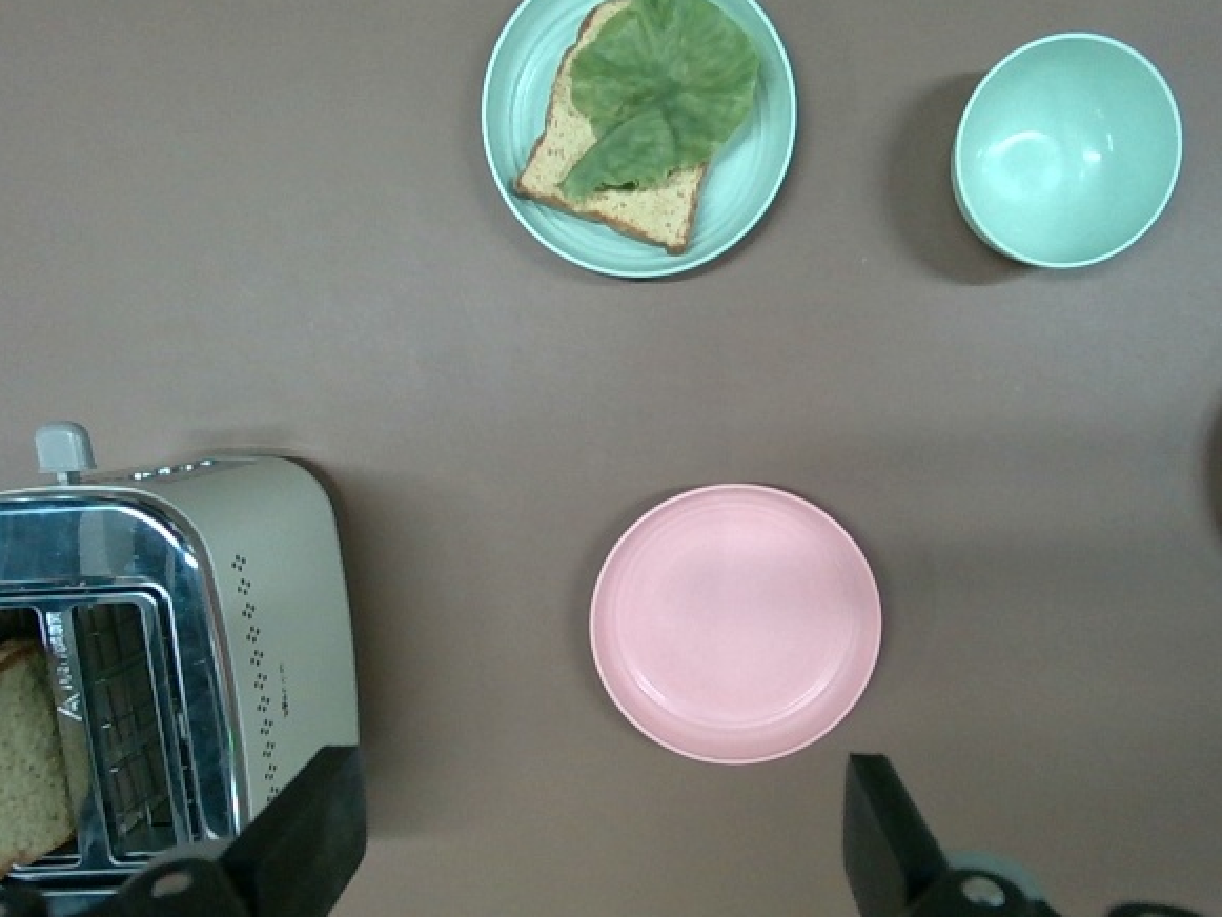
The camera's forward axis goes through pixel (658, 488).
Input: Tell me the x, y and z of the leaf as seen from the camera, in centimetres, with x right, y down, z forward.
Output: 0.3, -25.8, 51.3
Input: Tell me the coordinates of the toaster in the camera's frame of reference, where the axes are x right, y down, z forward, in centimetres.
Output: -23.9, 5.3, 40.6
